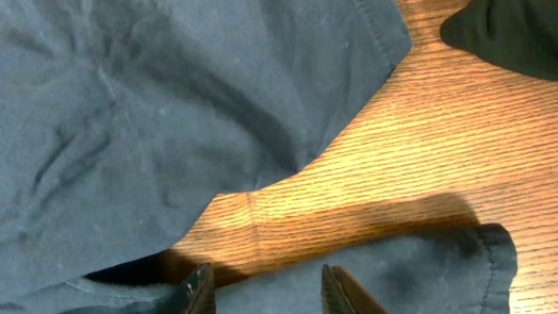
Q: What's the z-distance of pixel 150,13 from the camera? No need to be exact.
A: 17 centimetres
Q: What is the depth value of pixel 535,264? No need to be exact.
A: 17 centimetres
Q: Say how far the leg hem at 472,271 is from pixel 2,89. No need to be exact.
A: 25 centimetres
